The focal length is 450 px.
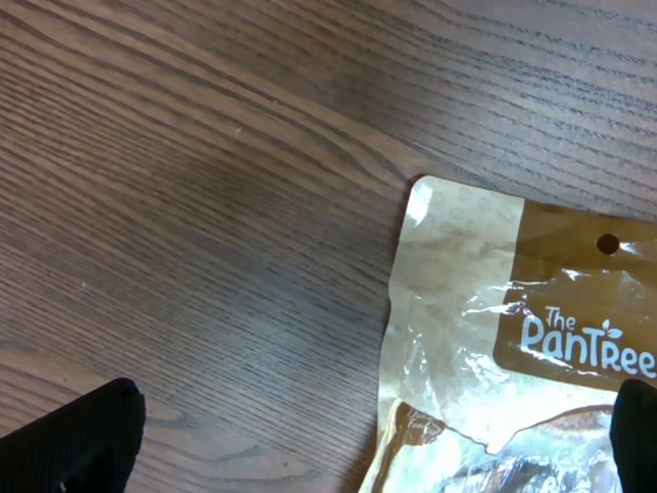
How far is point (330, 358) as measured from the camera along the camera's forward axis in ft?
0.681

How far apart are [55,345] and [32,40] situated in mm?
138

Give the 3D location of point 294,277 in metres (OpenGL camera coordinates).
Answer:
(-0.014, -0.014, -0.200)

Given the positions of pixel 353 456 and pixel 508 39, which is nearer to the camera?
pixel 508 39

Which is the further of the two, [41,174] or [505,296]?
[41,174]

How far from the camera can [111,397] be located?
88mm

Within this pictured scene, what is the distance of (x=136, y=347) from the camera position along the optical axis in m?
0.222

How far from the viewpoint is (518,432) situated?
18.5cm

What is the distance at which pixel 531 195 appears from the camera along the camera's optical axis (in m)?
0.175

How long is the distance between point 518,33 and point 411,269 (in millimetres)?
102

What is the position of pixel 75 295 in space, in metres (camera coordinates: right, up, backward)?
(-0.118, -0.023, -0.219)

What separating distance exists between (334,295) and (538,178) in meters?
0.099

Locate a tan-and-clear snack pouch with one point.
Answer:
(587, 315)

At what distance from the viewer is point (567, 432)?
0.179m

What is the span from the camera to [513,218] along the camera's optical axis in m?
0.178

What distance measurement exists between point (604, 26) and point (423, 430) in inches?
7.23

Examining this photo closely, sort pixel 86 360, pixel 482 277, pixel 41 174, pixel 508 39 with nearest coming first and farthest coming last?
pixel 508 39 < pixel 482 277 < pixel 41 174 < pixel 86 360

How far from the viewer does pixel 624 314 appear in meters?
0.161
